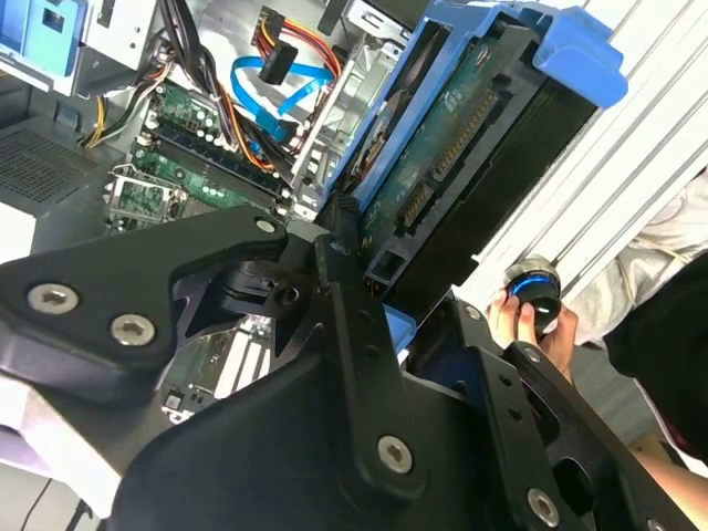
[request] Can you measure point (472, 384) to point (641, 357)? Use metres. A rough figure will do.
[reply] Just about 0.87 m.
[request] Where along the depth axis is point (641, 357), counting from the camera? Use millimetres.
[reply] 791 mm from the camera.
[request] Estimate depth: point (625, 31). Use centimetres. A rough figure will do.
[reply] Looks like 40 cm.
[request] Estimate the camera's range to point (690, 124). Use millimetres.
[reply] Somewhere near 437 mm.
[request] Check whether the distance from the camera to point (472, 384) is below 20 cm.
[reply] Yes.
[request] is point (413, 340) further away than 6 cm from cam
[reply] Yes.
